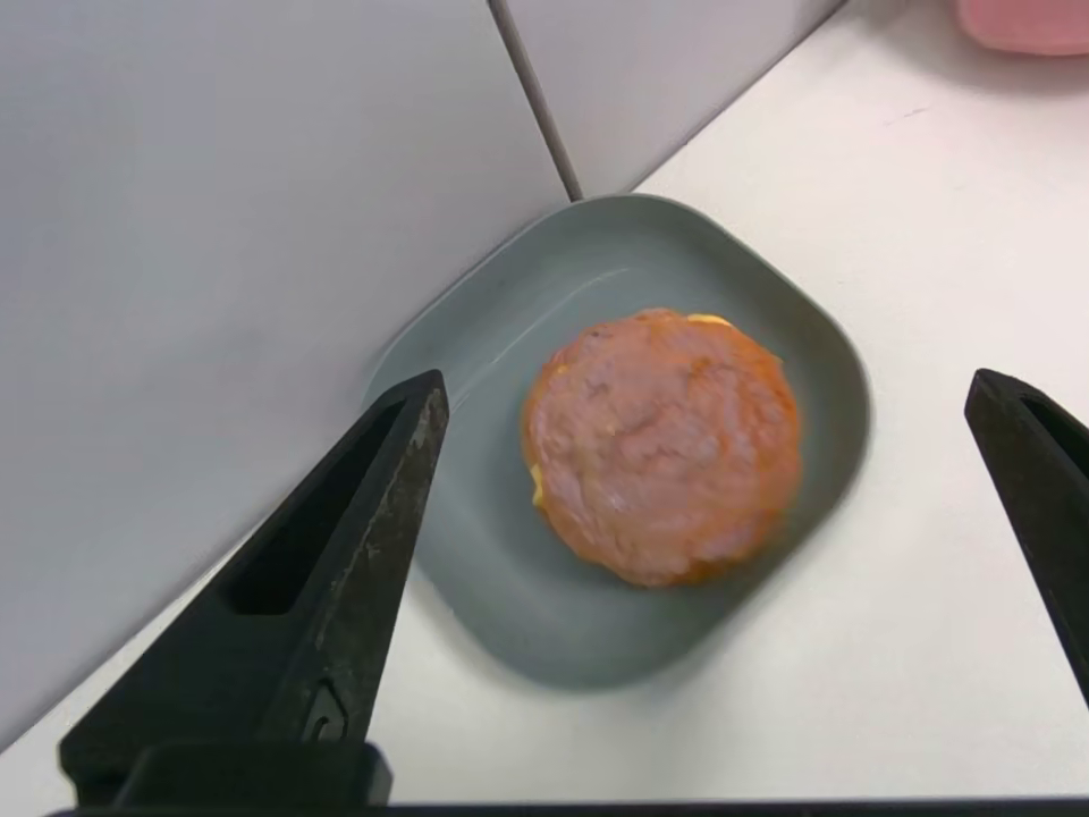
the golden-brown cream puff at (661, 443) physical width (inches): 3
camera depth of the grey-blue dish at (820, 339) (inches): 9
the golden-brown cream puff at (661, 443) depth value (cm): 18
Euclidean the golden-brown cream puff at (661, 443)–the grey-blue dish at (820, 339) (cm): 7
